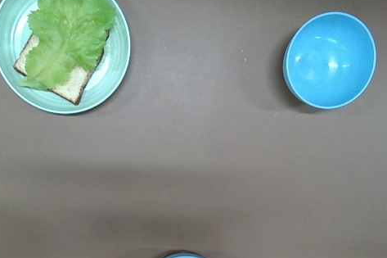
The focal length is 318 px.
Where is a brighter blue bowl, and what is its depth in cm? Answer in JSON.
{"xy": [330, 60], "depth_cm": 49.7}
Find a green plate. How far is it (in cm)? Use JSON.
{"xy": [7, 11], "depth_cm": 46.0}
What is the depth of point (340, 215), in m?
0.56
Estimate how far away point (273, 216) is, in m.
0.55
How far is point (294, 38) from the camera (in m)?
0.45
